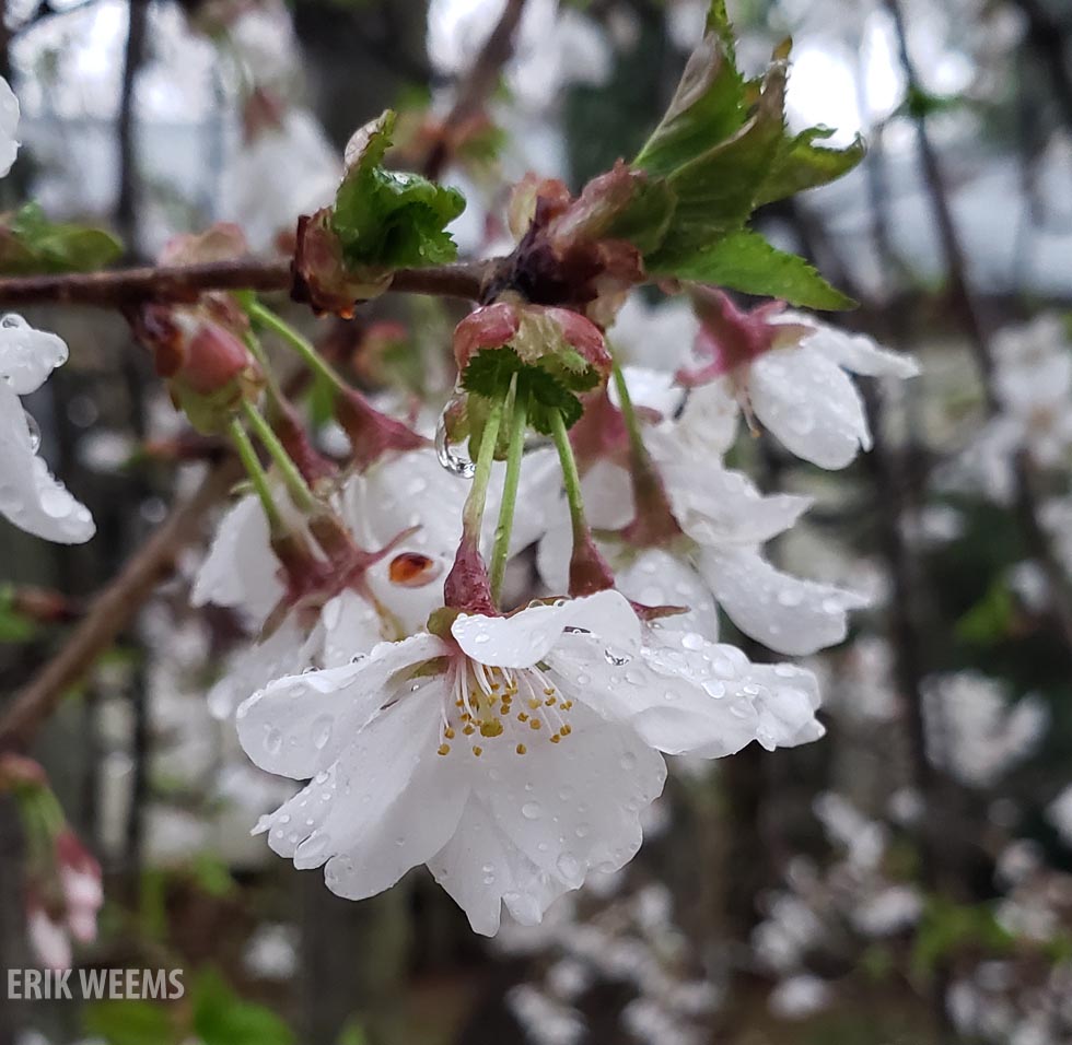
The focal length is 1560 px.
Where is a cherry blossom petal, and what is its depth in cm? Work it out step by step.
Location: (323, 707)
Endpoints: (246, 753), (441, 640)
Size in the image = √((441 − 246)² + (753 − 640)²) = 225 px
Real size ≈ 1.4 cm
Depth = focal length × real size ÷ size in the image = 1560 × 1.4 ÷ 225 = 9.7 cm
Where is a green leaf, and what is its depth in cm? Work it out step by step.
Location: (725, 178)
Endpoints: (657, 270), (784, 65)
Size in the image = √((784 − 657)² + (270 − 65)²) = 241 px
Real size ≈ 1.5 cm
Depth = focal length × real size ÷ size in the image = 1560 × 1.5 ÷ 241 = 9.7 cm
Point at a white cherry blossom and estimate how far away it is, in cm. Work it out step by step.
Location: (496, 749)
Endpoints: (264, 819), (802, 683)
Size in the image = √((802 − 264)² + (819 − 683)²) = 555 px
Real size ≈ 3.6 cm
Depth = focal length × real size ÷ size in the image = 1560 × 3.6 ÷ 555 = 10.1 cm
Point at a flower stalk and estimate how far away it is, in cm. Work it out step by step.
Location: (509, 490)
Endpoints: (496, 601), (515, 374)
Size in the image = √((515 − 496)² + (601 − 374)²) = 228 px
Real size ≈ 1.4 cm
Depth = focal length × real size ÷ size in the image = 1560 × 1.4 ÷ 228 = 9.6 cm
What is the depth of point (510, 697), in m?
0.110
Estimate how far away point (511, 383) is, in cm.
9.7
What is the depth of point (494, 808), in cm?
10.4
